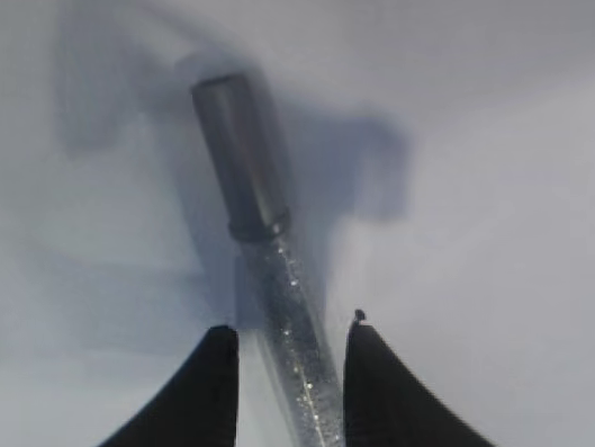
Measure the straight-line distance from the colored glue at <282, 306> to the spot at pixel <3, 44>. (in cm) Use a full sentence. A straight line from the colored glue at <282, 306> to the spot at pixel <3, 44> would be 7.9cm long.
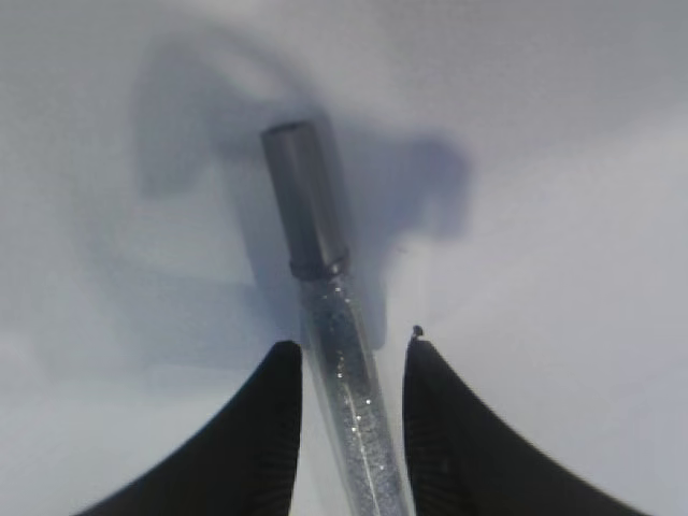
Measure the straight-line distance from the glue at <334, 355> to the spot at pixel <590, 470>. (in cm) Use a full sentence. A straight line from the glue at <334, 355> to the spot at pixel <590, 470> would be 9.8cm long.
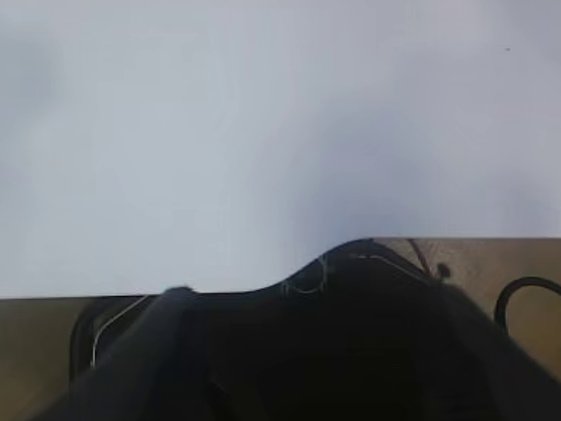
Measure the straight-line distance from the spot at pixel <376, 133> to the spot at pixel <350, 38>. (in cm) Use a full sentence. A straight line from the spot at pixel <376, 133> to the spot at pixel <350, 38> would be 4.9cm long.
